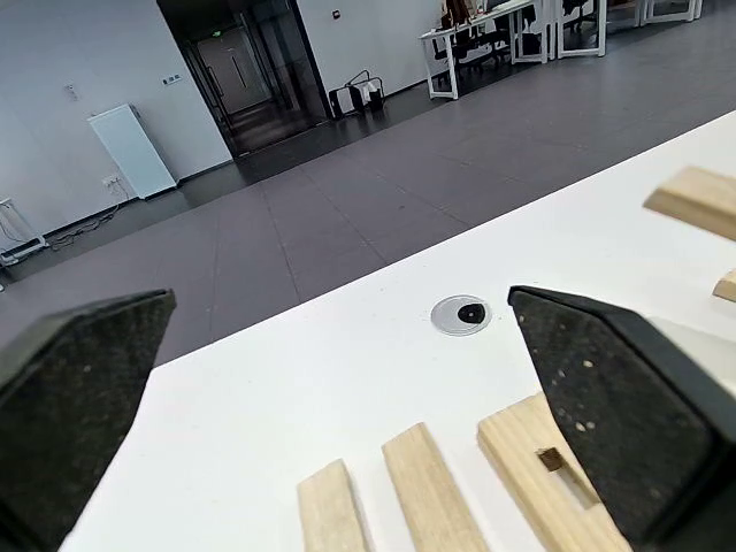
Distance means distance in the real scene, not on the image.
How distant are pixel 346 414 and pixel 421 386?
7.3cm

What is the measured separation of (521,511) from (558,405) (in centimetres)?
18.0

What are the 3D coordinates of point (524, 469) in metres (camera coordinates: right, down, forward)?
(0.100, 0.112, 0.216)

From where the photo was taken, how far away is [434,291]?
0.428 metres

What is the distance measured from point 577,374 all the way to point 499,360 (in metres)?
0.266

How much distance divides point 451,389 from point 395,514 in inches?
4.40

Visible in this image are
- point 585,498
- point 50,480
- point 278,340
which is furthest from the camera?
point 278,340

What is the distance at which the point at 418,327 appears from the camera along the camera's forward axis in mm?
384

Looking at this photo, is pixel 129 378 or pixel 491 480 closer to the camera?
pixel 129 378

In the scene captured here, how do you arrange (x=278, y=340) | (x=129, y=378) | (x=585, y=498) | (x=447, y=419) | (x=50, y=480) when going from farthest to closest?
(x=278, y=340) > (x=447, y=419) > (x=585, y=498) > (x=129, y=378) > (x=50, y=480)

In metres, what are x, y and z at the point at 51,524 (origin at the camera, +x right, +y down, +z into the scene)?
(-0.051, 0.038, 0.055)

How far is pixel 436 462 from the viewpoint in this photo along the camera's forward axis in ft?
0.777

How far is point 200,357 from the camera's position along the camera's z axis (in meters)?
0.454

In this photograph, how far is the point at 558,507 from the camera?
0.641ft

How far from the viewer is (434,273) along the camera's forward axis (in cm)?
46.0

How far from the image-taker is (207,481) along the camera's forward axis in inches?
11.89

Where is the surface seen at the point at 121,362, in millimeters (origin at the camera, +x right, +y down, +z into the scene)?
(-53, 16, 76)

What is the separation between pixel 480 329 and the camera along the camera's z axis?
0.356m

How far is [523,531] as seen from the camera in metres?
0.205

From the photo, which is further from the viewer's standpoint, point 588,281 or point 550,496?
point 588,281

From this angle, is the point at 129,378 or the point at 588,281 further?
the point at 588,281

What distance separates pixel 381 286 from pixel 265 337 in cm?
16.6
